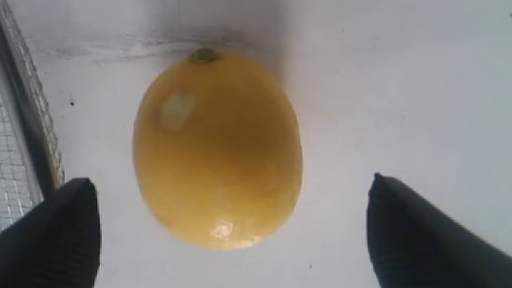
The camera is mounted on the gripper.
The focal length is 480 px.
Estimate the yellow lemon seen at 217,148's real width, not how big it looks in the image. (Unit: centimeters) Probably around 5.1 centimeters.
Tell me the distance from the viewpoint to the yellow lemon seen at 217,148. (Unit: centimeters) I'd say 13.1 centimeters.
